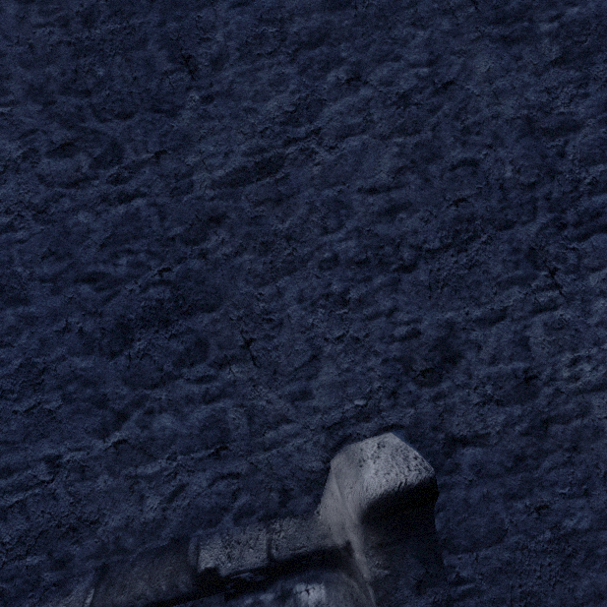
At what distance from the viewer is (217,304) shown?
197 centimetres

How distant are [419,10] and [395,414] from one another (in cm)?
259

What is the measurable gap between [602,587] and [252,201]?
3061mm

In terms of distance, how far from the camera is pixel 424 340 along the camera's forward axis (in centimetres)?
190

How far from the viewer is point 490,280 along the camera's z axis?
75.0 inches

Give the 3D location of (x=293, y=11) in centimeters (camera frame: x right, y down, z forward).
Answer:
(-6, -193, 206)

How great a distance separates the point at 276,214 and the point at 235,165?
42cm

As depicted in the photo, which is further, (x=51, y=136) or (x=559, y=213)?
(x=51, y=136)

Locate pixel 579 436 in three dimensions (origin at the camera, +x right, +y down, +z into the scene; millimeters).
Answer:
(1632, 783, 1846)

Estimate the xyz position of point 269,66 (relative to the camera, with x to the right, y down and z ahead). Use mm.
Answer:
(-224, -1550, 2046)

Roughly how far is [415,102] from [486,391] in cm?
185

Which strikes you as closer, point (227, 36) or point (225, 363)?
point (225, 363)

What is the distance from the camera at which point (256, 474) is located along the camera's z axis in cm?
190

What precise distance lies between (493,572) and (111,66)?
3924 millimetres

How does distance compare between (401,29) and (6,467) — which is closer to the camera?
(6,467)

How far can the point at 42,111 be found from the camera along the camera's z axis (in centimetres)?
205

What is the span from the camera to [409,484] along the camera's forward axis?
1436 mm

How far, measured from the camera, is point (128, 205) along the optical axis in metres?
2.02

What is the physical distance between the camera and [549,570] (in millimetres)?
1813

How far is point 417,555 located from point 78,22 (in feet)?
12.4

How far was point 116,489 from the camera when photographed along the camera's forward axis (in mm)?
1889
